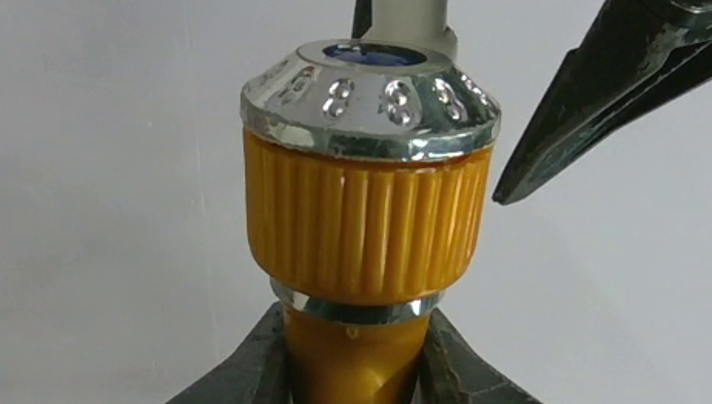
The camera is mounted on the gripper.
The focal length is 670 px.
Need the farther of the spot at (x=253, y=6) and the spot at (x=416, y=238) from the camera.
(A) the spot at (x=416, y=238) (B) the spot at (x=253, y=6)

(B) the spot at (x=253, y=6)

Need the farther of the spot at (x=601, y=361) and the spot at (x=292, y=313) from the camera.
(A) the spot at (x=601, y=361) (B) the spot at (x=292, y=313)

(A) the spot at (x=601, y=361)

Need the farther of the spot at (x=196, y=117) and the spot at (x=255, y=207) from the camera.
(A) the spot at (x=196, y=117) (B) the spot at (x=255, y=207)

(A) the spot at (x=196, y=117)

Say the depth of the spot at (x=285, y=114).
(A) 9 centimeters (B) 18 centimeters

(A) 9 centimeters

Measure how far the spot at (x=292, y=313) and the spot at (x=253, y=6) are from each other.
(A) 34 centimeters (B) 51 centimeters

(B) 51 centimeters

